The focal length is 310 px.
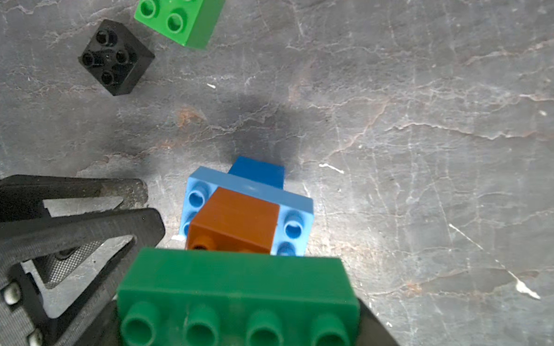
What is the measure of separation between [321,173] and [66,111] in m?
0.184

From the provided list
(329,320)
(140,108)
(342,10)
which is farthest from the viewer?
(140,108)

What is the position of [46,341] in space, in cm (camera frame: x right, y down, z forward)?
(-9.4, 6.4, 12.4)

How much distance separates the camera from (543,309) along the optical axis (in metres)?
0.226

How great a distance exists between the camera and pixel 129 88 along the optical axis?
0.632 ft

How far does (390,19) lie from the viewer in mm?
181

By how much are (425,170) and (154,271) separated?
0.172 m

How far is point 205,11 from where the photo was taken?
158 millimetres

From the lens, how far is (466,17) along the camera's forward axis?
0.180m

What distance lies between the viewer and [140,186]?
0.667ft

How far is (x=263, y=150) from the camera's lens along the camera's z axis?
0.676ft

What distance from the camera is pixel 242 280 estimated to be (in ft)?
0.289

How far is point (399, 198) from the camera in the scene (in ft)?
0.691

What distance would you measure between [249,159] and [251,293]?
0.422ft

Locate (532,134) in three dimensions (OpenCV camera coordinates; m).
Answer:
(0.141, -0.022, 0.197)

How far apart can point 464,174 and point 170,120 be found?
0.185 meters

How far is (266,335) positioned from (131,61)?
0.158 m

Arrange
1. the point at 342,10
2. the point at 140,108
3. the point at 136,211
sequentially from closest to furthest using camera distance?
the point at 136,211
the point at 342,10
the point at 140,108

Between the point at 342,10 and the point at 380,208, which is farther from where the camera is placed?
the point at 380,208

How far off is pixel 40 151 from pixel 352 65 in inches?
8.96

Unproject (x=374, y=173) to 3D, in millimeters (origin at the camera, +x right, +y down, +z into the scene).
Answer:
(59, -1, 207)

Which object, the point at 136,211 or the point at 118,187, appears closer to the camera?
the point at 136,211

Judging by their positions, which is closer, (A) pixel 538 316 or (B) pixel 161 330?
(B) pixel 161 330
